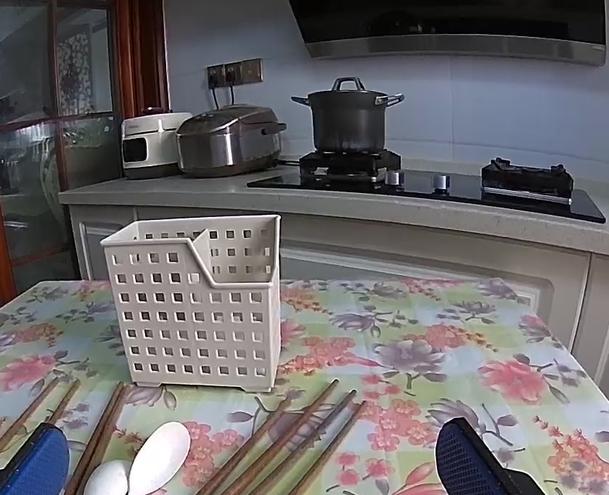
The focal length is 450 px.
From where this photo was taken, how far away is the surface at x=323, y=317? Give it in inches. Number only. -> 22.1
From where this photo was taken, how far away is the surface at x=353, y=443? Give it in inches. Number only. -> 12.9
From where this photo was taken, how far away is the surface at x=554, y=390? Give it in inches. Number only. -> 15.1
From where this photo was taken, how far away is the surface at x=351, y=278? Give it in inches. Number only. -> 36.8
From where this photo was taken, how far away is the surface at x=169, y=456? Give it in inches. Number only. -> 11.2
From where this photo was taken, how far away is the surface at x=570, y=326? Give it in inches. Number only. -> 28.3
